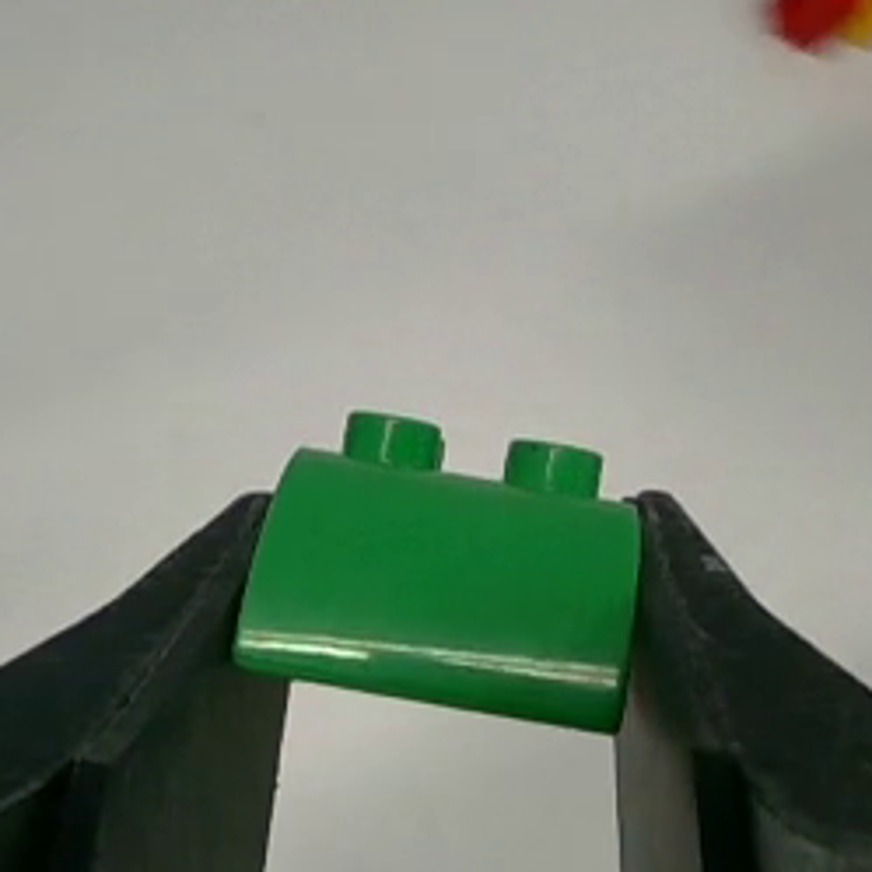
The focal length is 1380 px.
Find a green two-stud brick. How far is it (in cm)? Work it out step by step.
Location: (439, 572)
Opposite edges: (424, 700), (463, 472)
Span in pixels = √((463 - 424)² + (700 - 472)²) = 231 px
Actual span ≈ 2.0 cm
Distance = focal length × actual span / span in pixels = 1380 × 2.0 / 231 = 11.9 cm
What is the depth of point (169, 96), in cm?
39.9
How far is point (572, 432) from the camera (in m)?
0.42
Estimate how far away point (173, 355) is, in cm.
37.9
